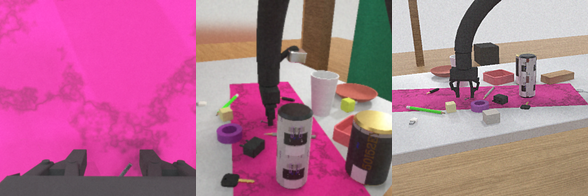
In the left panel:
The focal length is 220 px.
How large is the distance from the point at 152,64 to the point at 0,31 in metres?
0.110

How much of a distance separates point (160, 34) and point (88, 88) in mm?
62

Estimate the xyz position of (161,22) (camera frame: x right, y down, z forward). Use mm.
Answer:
(43, -51, 147)

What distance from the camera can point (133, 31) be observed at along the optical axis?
14.9 centimetres

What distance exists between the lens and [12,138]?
0.542 feet

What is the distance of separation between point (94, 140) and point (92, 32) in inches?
3.02

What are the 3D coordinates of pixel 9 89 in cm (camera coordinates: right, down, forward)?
(-6.4, -0.6, 16.2)

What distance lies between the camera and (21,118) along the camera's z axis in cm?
16.3

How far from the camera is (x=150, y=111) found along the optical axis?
0.153 meters

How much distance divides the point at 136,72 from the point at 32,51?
74 mm

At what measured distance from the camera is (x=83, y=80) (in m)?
0.156

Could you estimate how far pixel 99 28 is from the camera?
0.151m

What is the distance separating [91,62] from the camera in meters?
0.154

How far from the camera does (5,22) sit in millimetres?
157

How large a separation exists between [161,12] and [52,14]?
0.245 feet

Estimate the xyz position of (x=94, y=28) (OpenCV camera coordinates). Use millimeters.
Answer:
(-2, -48, 152)

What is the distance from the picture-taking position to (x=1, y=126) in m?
0.165
